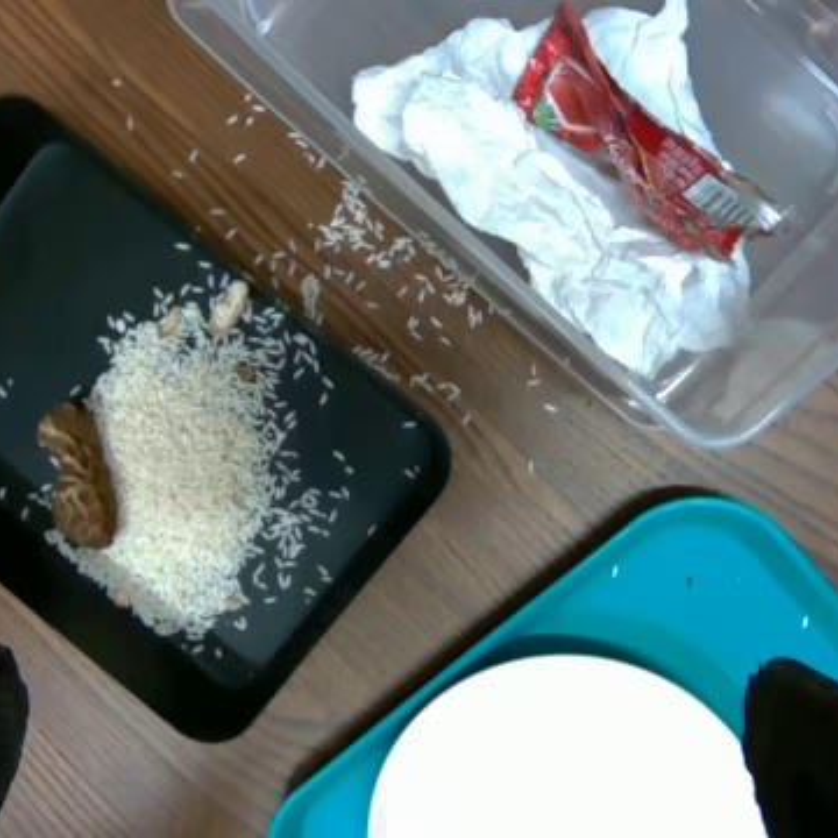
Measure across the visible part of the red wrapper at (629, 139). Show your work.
True size ≈ 11.6 cm
Edge pixels: (536, 50), (736, 243)
Size in pixels = √((736 − 536)² + (243 − 50)²) = 278 px
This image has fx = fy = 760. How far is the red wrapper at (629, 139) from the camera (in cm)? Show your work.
Depth = focal length × true size / size in pixels = 760 × 11.6 / 278 = 31.7 cm
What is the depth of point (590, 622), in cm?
36.1
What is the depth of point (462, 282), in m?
0.360
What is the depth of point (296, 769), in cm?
38.0
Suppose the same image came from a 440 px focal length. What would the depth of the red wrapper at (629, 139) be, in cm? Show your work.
Depth = focal length × true size / size in pixels = 440 × 11.6 / 278 = 18.4 cm
